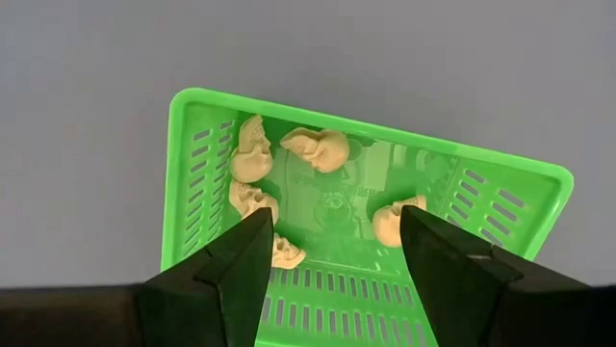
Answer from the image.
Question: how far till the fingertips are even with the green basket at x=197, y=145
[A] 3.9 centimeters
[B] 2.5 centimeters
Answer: [B] 2.5 centimeters

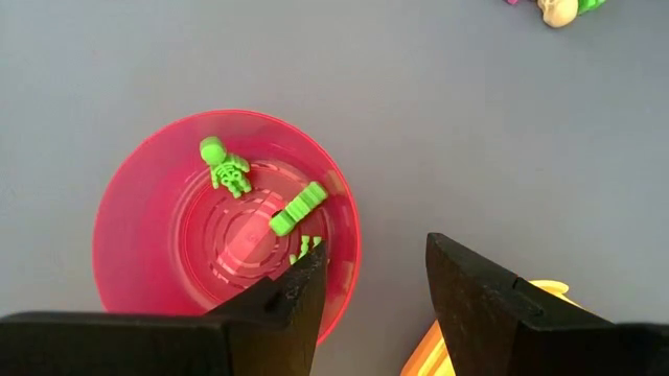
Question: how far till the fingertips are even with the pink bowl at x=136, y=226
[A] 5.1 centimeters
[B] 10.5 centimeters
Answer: [A] 5.1 centimeters

